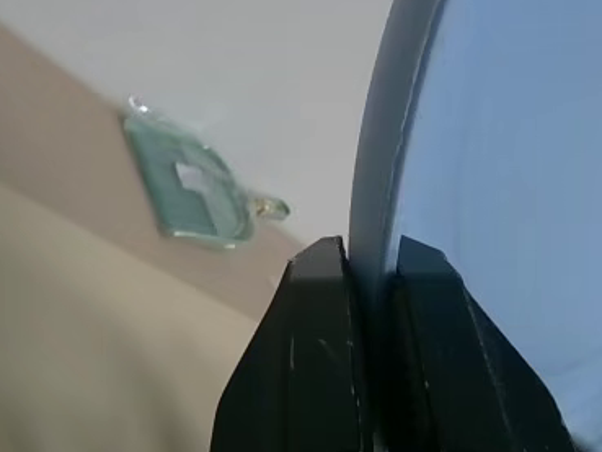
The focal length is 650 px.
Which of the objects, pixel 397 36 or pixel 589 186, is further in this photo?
pixel 589 186

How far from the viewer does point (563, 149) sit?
0.447 feet

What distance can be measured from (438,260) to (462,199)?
0.130ft

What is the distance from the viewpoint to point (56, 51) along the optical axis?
57.9cm

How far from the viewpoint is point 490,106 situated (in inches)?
4.62

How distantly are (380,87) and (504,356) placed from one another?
0.037 metres

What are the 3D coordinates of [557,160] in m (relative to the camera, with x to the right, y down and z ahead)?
(0.055, -0.014, 0.136)

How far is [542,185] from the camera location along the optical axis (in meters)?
0.136

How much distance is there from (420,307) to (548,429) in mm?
19

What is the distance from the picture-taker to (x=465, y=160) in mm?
117

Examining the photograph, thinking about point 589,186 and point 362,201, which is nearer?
point 362,201

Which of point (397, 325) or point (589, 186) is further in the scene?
point (589, 186)

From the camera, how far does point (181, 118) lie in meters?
0.677

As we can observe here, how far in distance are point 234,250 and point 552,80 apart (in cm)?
55.4

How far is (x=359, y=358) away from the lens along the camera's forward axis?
68 mm

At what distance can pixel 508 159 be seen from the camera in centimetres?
12.5

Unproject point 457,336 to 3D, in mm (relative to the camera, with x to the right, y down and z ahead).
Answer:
(17, 12, 71)

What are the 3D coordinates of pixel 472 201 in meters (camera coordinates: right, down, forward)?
(0.032, -0.005, 0.121)

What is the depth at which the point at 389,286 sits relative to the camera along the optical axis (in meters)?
0.080

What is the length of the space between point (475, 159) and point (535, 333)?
61 mm
